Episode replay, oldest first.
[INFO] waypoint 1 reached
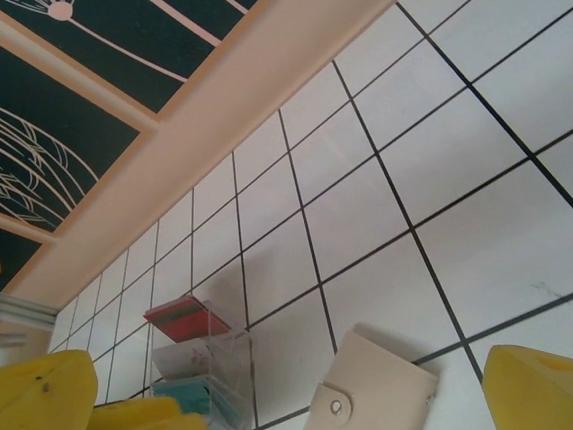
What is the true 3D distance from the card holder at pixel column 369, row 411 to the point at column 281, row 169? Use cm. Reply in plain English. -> The 3D distance between the card holder at pixel column 369, row 411 and the point at column 281, row 169 comes to 30.2 cm.
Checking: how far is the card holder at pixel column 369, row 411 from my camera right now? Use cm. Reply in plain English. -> The card holder at pixel column 369, row 411 sits 27.9 cm from the camera.
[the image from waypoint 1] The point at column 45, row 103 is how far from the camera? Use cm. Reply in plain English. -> The image puts the point at column 45, row 103 at a depth of 55.3 cm.
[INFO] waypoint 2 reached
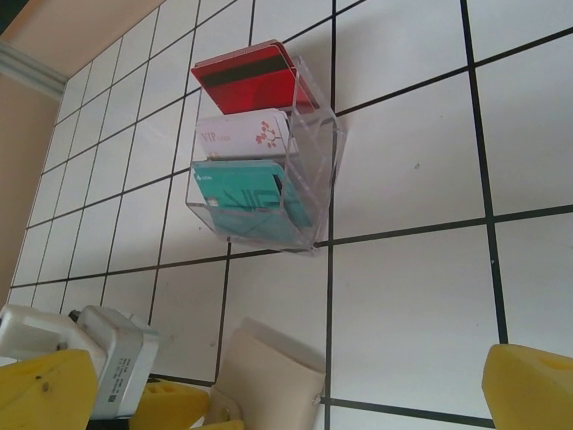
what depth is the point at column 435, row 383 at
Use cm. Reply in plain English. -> In camera coordinates, the point at column 435, row 383 has a depth of 20.4 cm.
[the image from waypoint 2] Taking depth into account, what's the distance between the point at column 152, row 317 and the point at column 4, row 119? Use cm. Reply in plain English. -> The point at column 152, row 317 and the point at column 4, row 119 are 60.6 cm apart.
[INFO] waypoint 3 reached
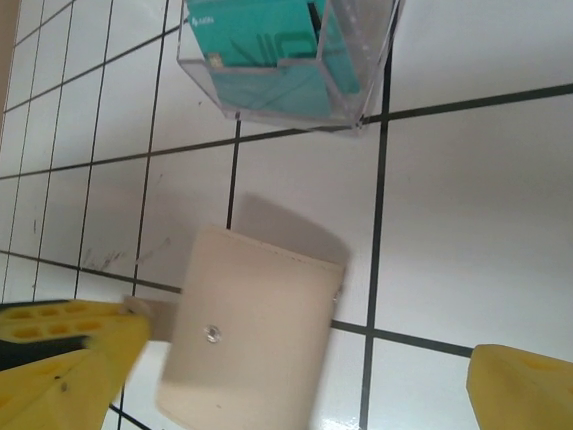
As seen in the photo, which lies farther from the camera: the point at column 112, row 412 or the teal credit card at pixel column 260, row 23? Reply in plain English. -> Of the point at column 112, row 412 and the teal credit card at pixel column 260, row 23, the one farther from the camera is the point at column 112, row 412.
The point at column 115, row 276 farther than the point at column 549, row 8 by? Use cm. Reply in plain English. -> From the viewpoint, the point at column 115, row 276 is farther than the point at column 549, row 8 by approximately 17.1 cm.
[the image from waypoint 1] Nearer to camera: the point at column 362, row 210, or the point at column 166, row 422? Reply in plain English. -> Between the point at column 362, row 210 and the point at column 166, row 422, the one more in the foreground is the point at column 166, row 422.
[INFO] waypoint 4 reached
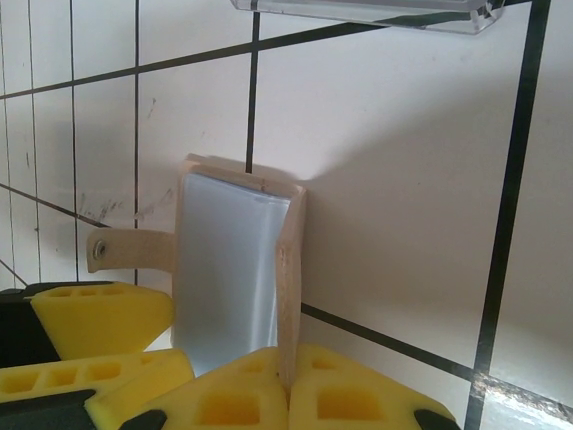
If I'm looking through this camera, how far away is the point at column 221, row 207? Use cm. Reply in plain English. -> The point at column 221, row 207 lies at roughly 16.6 cm from the camera.
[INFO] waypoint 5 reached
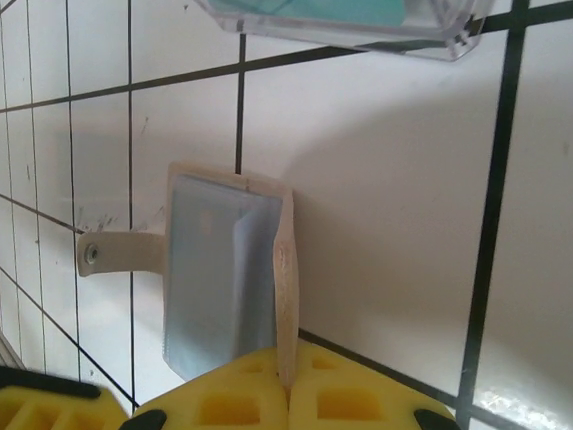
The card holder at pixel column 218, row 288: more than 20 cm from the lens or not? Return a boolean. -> false
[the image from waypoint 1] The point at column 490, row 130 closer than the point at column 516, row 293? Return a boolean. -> false
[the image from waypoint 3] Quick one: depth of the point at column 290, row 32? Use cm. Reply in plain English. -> The distance from the camera to the point at column 290, row 32 comes out to 17.5 cm.
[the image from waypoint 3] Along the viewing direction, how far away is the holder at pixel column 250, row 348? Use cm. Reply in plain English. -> Measured from the camera, the holder at pixel column 250, row 348 is 19.3 cm away.
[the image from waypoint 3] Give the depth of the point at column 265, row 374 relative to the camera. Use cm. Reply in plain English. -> The camera sees the point at column 265, row 374 at a depth of 19.1 cm.
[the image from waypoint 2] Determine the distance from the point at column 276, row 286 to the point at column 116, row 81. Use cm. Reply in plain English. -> A string stretched from the point at column 276, row 286 to the point at column 116, row 81 would measure 47.4 cm.
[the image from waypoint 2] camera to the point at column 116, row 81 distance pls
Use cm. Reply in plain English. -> Measured from the camera, the point at column 116, row 81 is 59.7 cm away.
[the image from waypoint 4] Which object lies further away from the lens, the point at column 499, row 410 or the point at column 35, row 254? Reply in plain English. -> Between the point at column 499, row 410 and the point at column 35, row 254, the more distant from the lens is the point at column 35, row 254.
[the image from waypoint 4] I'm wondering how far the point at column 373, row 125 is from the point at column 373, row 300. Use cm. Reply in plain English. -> The straight-line distance between the point at column 373, row 300 and the point at column 373, row 125 is 5.7 cm.
